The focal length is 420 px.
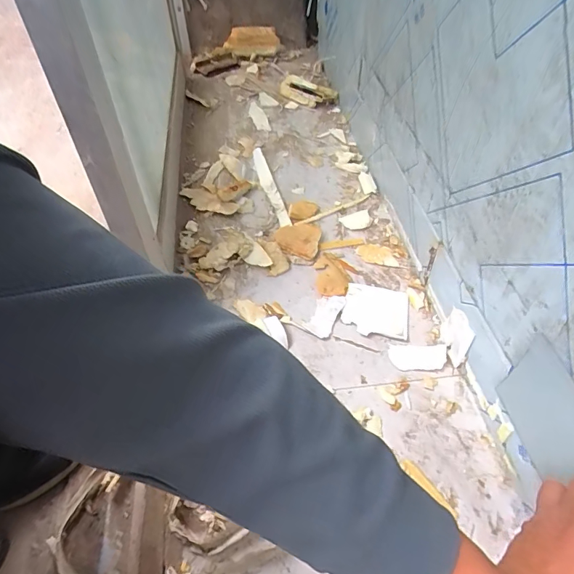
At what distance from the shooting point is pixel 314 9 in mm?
1502

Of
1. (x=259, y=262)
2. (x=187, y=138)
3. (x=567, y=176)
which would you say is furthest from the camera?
(x=187, y=138)

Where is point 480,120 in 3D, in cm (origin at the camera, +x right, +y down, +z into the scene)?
(21.1, -18.1, 45.6)

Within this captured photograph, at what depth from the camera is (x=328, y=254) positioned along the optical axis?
73.2 centimetres

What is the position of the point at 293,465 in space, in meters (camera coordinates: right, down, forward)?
(0.004, 0.093, 0.219)

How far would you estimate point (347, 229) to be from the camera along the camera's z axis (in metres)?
0.785

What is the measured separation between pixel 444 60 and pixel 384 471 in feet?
1.734

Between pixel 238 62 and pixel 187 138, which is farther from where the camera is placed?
pixel 238 62

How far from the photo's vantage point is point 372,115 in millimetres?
895

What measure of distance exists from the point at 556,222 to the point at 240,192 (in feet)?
1.960

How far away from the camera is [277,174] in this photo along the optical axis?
92.7cm

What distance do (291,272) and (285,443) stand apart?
0.500 m

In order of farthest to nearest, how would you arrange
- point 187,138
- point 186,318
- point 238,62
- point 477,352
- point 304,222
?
point 238,62
point 187,138
point 304,222
point 477,352
point 186,318

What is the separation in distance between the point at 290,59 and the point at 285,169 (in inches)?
29.91

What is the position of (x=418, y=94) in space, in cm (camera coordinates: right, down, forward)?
(20.5, -30.0, 65.2)

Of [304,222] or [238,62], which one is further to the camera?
[238,62]

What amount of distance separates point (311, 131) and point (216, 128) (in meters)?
0.239

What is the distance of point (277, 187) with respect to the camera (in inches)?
34.63

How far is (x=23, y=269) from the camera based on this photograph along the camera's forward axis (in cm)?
16.4

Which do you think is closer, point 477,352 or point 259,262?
point 477,352

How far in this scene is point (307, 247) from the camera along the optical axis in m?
0.734

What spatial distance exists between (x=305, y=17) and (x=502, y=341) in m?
1.494

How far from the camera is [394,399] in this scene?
551 mm
